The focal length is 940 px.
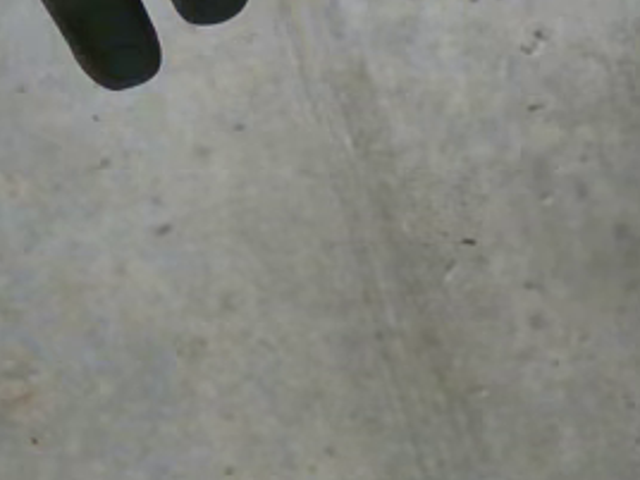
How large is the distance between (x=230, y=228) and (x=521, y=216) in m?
0.219

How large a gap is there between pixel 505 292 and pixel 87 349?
296 millimetres

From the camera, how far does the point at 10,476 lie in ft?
2.053

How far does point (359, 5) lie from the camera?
731 millimetres

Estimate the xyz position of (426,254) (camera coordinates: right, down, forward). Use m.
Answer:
(0.080, 0.011, 0.696)

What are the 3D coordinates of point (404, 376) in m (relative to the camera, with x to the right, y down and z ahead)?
(0.062, 0.099, 0.674)

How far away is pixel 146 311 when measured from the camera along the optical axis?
0.660 meters

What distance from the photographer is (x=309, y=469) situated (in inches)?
25.62

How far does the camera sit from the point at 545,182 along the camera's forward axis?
72.3 cm

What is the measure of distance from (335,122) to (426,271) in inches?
5.05

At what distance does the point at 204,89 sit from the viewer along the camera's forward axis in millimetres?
699

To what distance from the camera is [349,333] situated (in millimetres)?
676

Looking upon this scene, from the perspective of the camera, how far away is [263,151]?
2.281 feet

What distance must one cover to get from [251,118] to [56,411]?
0.241 meters

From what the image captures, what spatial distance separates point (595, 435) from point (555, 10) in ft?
1.131

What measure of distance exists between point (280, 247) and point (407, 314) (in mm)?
103

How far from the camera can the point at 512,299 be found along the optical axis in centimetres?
69.8

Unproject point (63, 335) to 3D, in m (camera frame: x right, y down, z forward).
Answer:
(-0.165, 0.064, 0.649)
